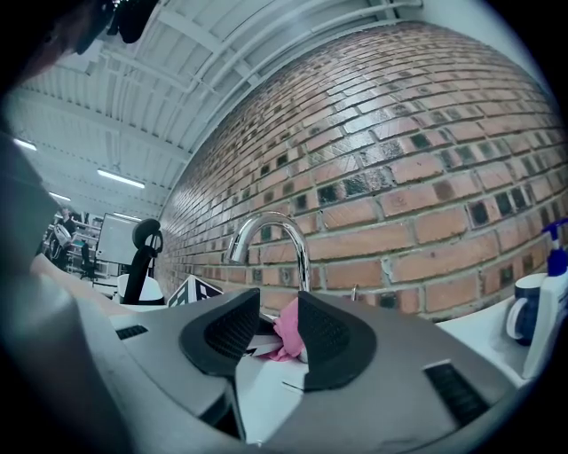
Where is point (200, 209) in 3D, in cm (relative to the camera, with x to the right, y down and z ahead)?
(-53.6, -10.2, 80.6)

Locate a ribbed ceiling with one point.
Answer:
(222, 79)

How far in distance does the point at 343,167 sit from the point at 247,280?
1.409 ft

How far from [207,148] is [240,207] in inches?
44.94

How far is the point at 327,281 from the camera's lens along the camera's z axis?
26.4 centimetres

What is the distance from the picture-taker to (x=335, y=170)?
304mm

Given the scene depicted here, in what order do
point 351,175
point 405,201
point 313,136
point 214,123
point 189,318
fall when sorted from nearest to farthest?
1. point 189,318
2. point 405,201
3. point 351,175
4. point 313,136
5. point 214,123

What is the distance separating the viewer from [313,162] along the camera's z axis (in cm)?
34.9

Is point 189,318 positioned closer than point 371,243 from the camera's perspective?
Yes

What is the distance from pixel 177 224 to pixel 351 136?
1536mm

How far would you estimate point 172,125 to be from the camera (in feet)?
4.558

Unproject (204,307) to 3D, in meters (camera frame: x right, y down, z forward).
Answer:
(-0.044, 0.047, 0.064)

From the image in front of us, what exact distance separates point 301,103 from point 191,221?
99.2 cm

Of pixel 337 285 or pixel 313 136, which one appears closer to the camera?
pixel 337 285

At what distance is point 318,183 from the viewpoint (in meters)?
0.328

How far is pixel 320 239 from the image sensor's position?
295mm

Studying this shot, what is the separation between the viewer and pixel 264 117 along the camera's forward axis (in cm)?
59.6

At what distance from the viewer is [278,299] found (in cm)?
32.4
